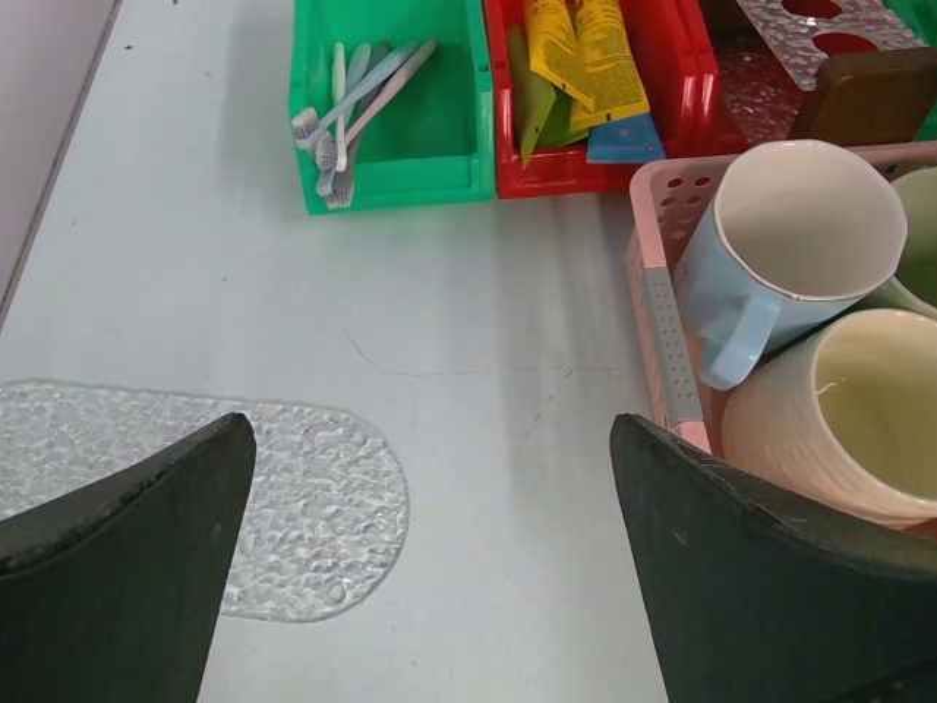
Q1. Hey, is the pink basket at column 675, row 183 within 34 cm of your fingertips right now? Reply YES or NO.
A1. YES

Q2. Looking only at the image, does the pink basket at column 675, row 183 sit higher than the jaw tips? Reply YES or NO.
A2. YES

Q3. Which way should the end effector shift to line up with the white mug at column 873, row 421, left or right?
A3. right

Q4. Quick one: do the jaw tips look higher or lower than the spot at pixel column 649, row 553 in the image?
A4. higher

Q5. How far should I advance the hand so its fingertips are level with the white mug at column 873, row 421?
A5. 4.0 in

